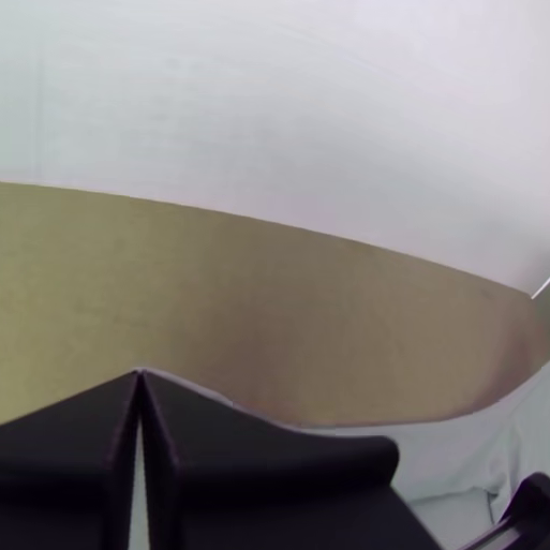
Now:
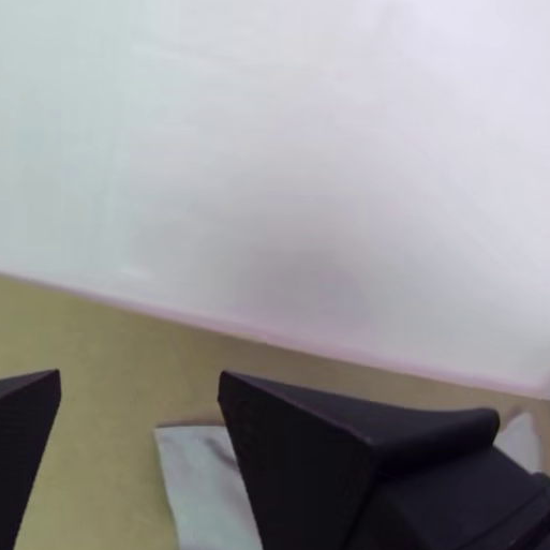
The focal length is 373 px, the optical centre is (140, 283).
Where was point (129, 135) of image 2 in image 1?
[43, 36]
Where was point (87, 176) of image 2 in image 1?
[16, 74]
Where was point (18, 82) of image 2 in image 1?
out of view
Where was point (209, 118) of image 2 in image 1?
[99, 13]
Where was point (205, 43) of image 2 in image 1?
out of view
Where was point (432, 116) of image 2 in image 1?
out of view
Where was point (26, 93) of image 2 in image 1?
out of view
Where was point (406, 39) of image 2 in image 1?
out of view
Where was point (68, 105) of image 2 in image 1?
out of view
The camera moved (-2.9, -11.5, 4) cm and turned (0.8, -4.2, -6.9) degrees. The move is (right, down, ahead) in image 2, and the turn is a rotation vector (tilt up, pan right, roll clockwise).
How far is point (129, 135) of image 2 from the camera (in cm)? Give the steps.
Same point in image 1: (43, 36)
Lens distortion: too large to triangulate
Depth by eye ≈ 21.5 cm
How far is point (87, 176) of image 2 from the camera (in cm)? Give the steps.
Same point in image 1: (16, 74)
Lens distortion: too large to triangulate
Depth by eye ≈ 24.0 cm
